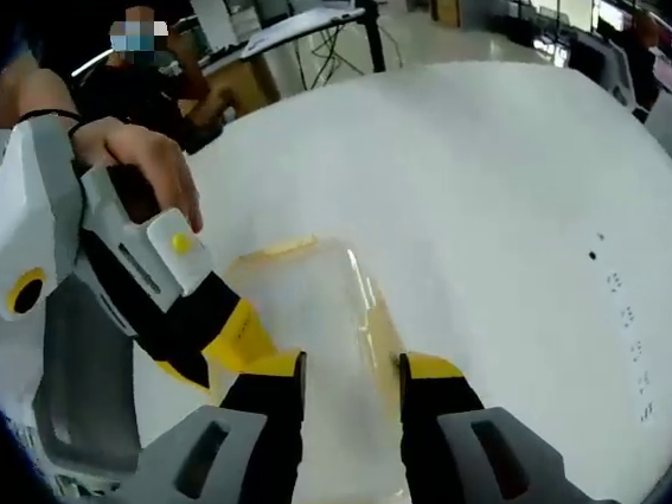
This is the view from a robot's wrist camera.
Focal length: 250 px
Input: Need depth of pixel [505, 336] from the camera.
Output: It's roughly 16.1 cm from the lens.
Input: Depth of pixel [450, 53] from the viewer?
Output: I'd estimate 207.2 cm.
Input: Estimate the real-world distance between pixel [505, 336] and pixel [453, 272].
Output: It's about 7.3 cm.
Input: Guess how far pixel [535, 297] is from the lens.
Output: About 16.5 cm.
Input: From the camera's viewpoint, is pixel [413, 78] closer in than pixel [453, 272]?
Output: no
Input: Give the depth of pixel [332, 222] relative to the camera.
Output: Around 26.0 cm.
